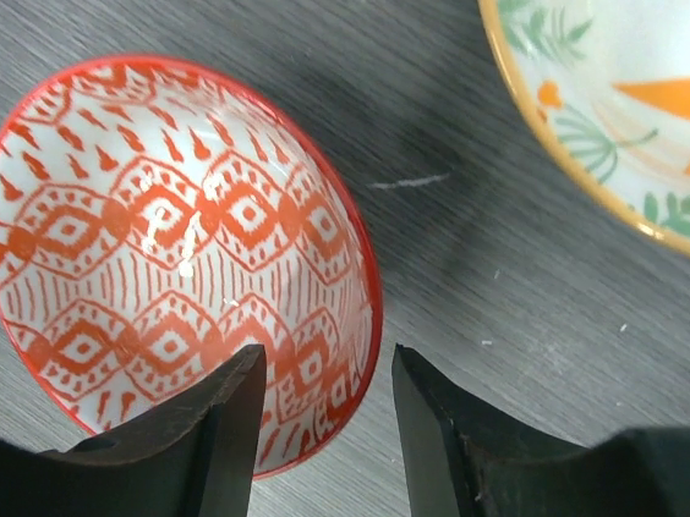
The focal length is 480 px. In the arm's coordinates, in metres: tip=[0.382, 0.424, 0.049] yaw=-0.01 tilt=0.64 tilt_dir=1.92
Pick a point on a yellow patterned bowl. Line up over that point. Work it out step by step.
Yellow patterned bowl: at (625, 98)
Going straight down, the gripper lands at: (327, 356)
Gap right in the image ≈ 0.070 m
Gap up in the image ≈ 0.072 m
Image right, in the arm's axes = (cos(yaw), sin(yaw)) = (cos(-0.01), sin(-0.01)) = (1.000, -0.010)
Image up, in the arm's axes = (-sin(yaw), cos(yaw)) = (0.010, 1.000)
Move = gap right × image right + gap up × image up = 0.070 × (1.000, -0.010) + 0.072 × (0.010, 1.000) = (0.071, 0.071) m
Goal = tip + move = (0.382, 0.424) + (0.071, 0.071) = (0.453, 0.495) m
Length of the move = √(0.071² + 0.071²) = 0.100 m
Lined up before the move (within 0.02 m)? 0.100 ≥ 0.02, so no
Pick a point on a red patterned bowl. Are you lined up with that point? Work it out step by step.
Red patterned bowl: at (168, 226)
Going straight down, the gripper lands at: (327, 356)
Gap right in the image ≈ -0.060 m
Gap up in the image ≈ 0.037 m
Image right, in the arm's axes = (cos(yaw), sin(yaw)) = (cos(-0.01), sin(-0.01)) = (1.000, -0.010)
Image up, in the arm's axes = (-sin(yaw), cos(yaw)) = (0.010, 1.000)
Move = gap right × image right + gap up × image up = -0.060 × (1.000, -0.010) + 0.037 × (0.010, 1.000) = (-0.060, 0.038) m
Goal = tip + move = (0.382, 0.424) + (-0.060, 0.038) = (0.322, 0.462) m
Length of the move = √((-0.060)² + 0.038²) = 0.071 m
Lined up (within 0.02 m)? 0.071 ≥ 0.02, so no
